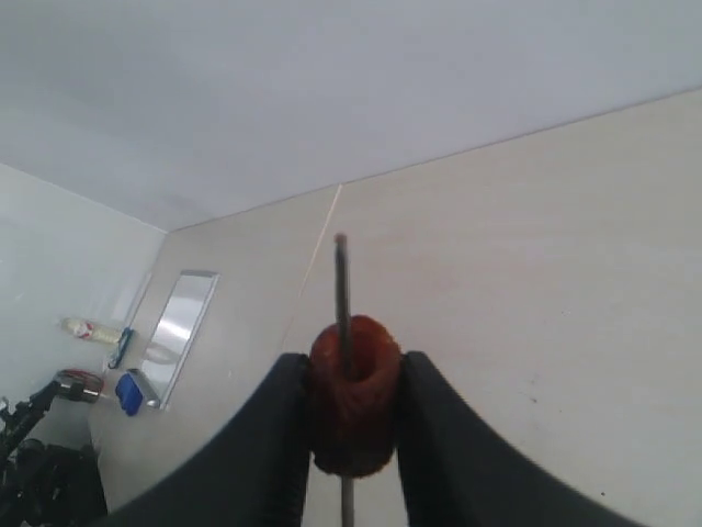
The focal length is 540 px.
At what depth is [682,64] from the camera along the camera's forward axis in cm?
35.1

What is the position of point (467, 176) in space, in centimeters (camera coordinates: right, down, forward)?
(11.9, -6.6, 54.3)

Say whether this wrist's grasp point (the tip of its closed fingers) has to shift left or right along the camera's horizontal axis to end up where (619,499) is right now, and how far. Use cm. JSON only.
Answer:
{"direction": "right", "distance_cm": 14.6}

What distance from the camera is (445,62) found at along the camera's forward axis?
436 mm

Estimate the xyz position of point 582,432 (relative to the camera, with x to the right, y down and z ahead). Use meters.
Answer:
(0.142, 0.115, 0.330)

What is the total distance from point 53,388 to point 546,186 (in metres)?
1.553

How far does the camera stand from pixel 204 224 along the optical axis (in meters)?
1.465

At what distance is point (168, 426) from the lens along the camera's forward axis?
100.6cm

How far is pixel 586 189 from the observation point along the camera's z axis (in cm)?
40.8

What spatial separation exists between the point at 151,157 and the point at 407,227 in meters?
0.629

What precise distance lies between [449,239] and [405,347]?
0.366 ft

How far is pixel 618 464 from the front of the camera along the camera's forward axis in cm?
30.6

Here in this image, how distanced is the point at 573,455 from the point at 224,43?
45.9cm

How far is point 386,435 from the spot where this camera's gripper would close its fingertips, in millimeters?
18

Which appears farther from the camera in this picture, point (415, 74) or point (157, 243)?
point (157, 243)

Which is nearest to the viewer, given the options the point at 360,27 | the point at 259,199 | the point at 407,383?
the point at 407,383

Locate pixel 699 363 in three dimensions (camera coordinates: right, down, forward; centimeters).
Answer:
(18.8, 6.6, 29.3)

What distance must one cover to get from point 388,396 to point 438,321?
0.394 metres

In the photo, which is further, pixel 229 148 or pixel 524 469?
pixel 229 148

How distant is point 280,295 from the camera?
0.822 metres

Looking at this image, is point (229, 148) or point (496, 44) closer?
point (496, 44)

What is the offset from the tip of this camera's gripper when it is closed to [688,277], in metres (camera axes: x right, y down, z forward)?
(0.195, -0.013, 0.197)

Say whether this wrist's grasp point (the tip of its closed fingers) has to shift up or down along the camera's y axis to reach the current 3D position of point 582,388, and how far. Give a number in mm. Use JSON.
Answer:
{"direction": "down", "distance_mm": 58}

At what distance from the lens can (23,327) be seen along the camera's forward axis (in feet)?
5.674

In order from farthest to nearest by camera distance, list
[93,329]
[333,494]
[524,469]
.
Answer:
[93,329] > [333,494] > [524,469]

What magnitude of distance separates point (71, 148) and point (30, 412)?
2.392 feet

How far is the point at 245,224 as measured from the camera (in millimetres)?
1140
